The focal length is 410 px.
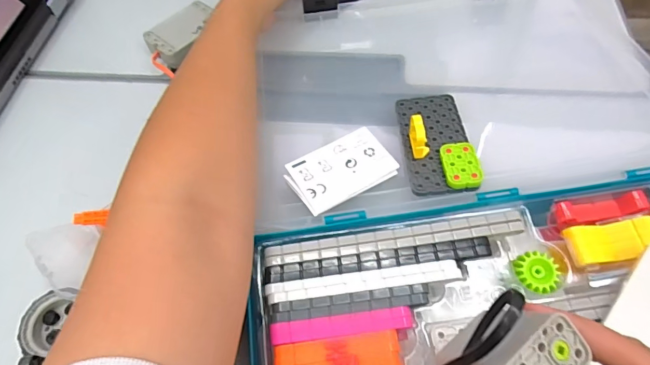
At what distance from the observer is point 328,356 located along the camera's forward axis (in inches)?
9.42

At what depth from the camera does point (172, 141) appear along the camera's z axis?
0.240 m

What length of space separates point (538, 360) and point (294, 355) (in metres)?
0.134

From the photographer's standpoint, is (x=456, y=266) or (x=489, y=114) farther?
(x=489, y=114)

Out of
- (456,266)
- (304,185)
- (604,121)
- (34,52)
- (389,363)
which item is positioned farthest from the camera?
(34,52)

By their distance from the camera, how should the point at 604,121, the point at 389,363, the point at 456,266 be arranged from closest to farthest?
1. the point at 389,363
2. the point at 456,266
3. the point at 604,121

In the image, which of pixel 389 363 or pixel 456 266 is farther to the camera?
pixel 456 266

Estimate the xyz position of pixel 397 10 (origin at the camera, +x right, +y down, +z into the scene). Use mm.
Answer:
(79, -187, 441)

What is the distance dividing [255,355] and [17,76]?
36.4 cm

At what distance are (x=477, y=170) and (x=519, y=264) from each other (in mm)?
70

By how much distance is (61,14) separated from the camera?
0.438m

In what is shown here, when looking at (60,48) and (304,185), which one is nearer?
(304,185)

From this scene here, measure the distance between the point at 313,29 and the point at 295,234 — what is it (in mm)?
244

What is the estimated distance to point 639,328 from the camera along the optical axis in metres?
0.231

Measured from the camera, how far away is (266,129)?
0.357 metres

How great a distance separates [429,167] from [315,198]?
89mm

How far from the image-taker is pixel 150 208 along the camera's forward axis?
208 millimetres

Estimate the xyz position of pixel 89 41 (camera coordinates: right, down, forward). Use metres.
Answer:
(-0.264, -0.158, 0.456)

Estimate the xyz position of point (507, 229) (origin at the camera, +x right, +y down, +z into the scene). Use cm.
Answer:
(12.2, 3.1, 27.1)

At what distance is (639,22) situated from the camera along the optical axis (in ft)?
4.206

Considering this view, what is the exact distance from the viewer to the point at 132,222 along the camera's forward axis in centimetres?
20.3

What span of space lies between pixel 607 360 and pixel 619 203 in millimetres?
160

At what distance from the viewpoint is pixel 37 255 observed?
0.907 ft
